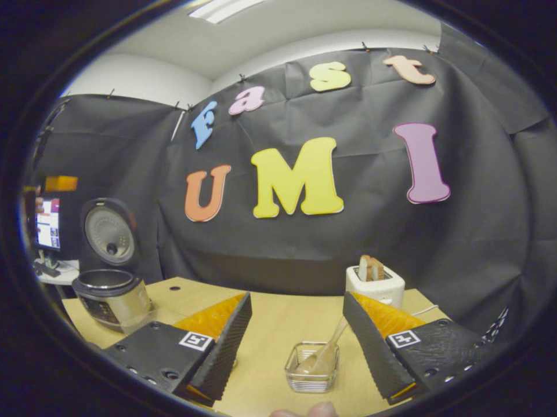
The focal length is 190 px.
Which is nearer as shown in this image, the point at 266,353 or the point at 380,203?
the point at 266,353

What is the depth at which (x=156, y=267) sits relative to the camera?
104.1cm

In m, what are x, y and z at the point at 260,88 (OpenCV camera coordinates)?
(-0.121, -0.817, 0.923)

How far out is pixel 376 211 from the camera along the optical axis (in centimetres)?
56.4

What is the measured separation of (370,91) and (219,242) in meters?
1.033

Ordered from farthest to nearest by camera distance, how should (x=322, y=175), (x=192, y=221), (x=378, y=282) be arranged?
(x=192, y=221) → (x=322, y=175) → (x=378, y=282)

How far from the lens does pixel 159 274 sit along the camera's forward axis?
1045 mm

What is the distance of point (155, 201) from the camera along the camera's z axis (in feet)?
3.652

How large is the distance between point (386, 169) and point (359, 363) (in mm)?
635

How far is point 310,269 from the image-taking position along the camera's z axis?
2.117ft

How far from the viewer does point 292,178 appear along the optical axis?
0.721 metres

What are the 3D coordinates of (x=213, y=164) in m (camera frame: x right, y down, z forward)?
(-0.351, -0.279, 0.976)

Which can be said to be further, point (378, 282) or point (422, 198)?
point (422, 198)

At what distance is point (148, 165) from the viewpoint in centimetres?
108.4

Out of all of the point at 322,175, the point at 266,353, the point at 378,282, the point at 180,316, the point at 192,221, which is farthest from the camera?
the point at 192,221

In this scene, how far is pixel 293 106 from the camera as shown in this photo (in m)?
0.778

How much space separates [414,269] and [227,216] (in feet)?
2.642

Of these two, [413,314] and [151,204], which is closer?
[413,314]

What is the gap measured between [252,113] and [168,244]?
99.5cm

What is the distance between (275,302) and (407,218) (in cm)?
56.8

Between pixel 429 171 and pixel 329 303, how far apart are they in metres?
0.618

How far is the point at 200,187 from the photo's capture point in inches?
39.23

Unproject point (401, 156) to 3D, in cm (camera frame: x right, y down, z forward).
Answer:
(41.3, -21.7, 53.4)
